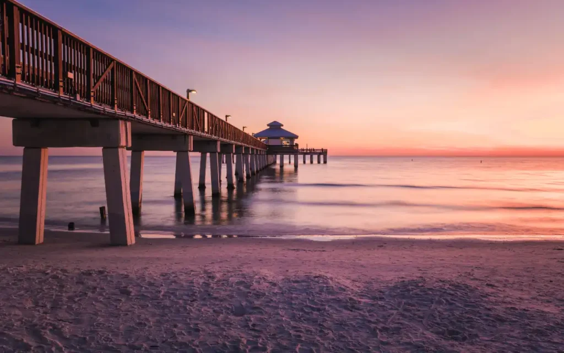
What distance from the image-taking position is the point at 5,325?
18.0ft

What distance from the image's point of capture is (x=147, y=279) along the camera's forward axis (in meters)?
7.64

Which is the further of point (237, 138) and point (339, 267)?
point (237, 138)

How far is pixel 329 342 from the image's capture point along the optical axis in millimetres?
5352

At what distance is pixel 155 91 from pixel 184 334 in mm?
12852

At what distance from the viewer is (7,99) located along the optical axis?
8.05 meters

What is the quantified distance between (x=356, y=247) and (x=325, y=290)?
19.7 ft

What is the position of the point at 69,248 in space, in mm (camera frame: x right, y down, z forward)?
(-6233, 2110, 11531)

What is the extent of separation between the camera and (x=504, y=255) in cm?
1121

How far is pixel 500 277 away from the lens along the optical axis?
27.5 feet

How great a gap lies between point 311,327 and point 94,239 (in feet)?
35.1

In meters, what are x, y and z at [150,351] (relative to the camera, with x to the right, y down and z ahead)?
(-1.68, 2.22, 5.01)

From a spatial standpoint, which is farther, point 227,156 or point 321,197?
point 227,156

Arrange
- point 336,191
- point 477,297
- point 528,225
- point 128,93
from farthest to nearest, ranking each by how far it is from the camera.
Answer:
point 336,191, point 528,225, point 128,93, point 477,297

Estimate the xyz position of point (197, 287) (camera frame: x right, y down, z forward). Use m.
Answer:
(-1.58, 2.07, 7.32)

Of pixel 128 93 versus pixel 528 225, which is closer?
pixel 128 93

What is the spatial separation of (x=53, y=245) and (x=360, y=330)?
10.3 m

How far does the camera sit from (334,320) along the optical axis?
605cm

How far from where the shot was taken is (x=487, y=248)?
1284cm

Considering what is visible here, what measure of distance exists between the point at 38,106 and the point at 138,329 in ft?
20.8

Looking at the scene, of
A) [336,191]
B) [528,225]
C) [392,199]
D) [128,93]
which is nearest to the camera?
[128,93]

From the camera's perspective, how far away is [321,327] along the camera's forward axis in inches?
228

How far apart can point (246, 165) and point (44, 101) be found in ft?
157
